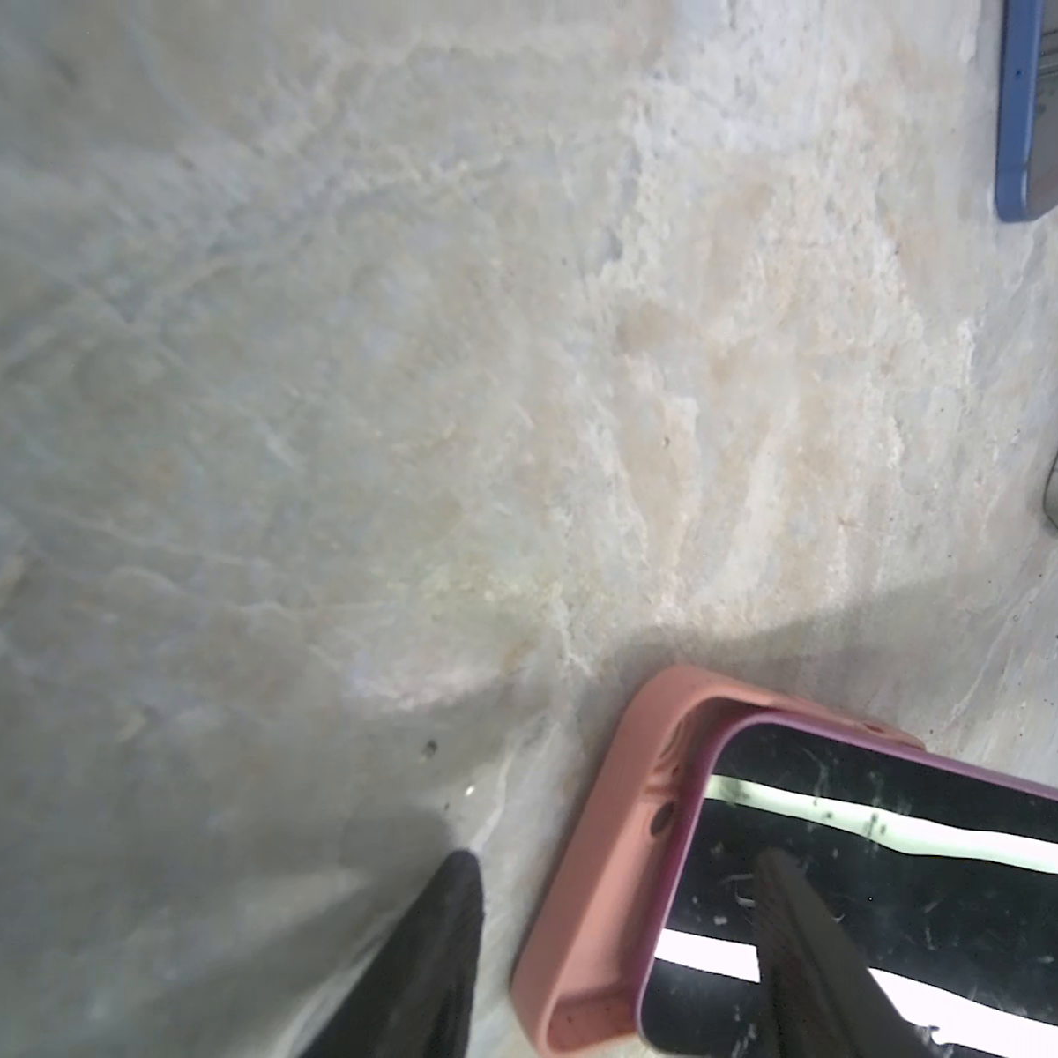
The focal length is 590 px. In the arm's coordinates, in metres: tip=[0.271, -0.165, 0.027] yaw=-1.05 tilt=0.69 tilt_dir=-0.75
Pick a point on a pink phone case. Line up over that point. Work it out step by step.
Pink phone case: pixel (853, 736)
Going straight down, the gripper lands at: (546, 815)
Gap right in the picture ≈ 0.058 m
Gap up in the picture ≈ 0.005 m
Picture right, in the arm's axes = (cos(yaw), sin(yaw)) = (cos(-1.05), sin(-1.05)) = (0.498, -0.867)
Picture up, in the arm's axes = (-sin(yaw), cos(yaw)) = (0.867, 0.498)
Move = gap right * picture right + gap up * picture up = 0.058 * (0.498, -0.867) + 0.005 * (0.867, 0.498) = (0.033, -0.048) m
Goal = tip + move = (0.271, -0.165) + (0.033, -0.048) = (0.304, -0.213) m
Distance to move = sqrt(0.033^2 + (-0.048)^2) = 0.058 m
Lined up to begin with (within 0.02 m)? 0.058 >= 0.02, so no
